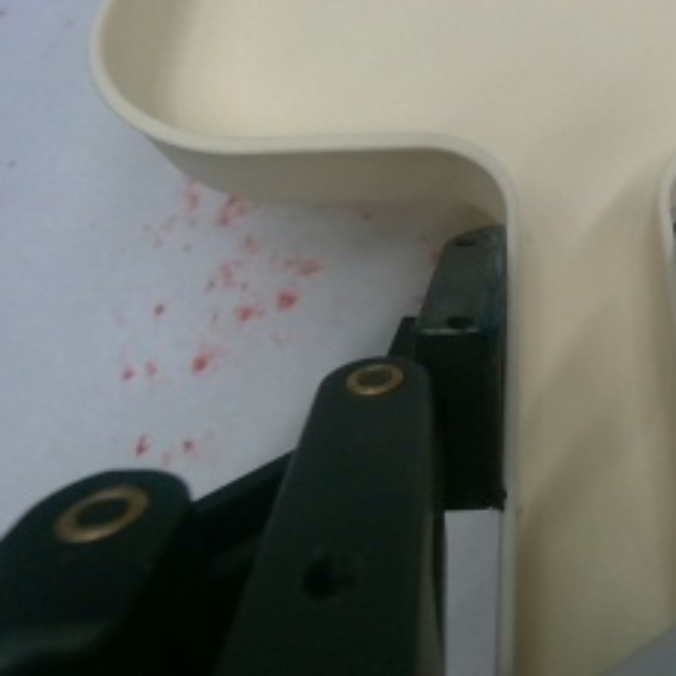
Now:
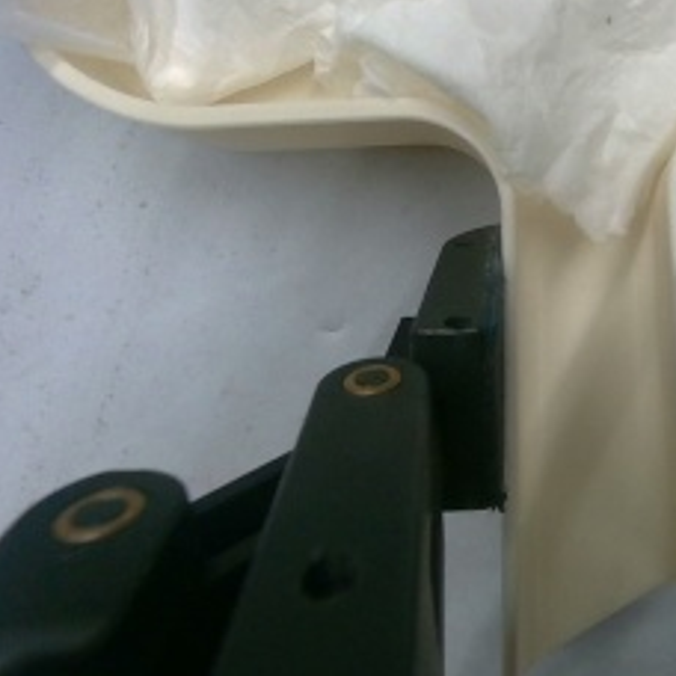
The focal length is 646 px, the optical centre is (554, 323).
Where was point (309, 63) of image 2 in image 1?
out of view
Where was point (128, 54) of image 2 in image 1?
out of view
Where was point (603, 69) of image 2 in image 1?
out of view
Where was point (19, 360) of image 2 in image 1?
out of view
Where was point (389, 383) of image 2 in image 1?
on the gripper
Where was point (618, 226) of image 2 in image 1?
moved
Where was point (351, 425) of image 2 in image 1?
on the gripper
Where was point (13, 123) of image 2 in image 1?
out of view
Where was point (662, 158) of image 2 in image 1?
moved
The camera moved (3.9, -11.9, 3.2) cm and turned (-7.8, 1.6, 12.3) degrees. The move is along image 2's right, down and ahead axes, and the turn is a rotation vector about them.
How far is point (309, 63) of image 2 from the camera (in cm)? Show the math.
In image 1: out of view, so can't triangulate
Depth: about 10.3 cm
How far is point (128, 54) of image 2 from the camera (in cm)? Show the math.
In image 1: out of view, so can't triangulate
Depth: about 9.9 cm
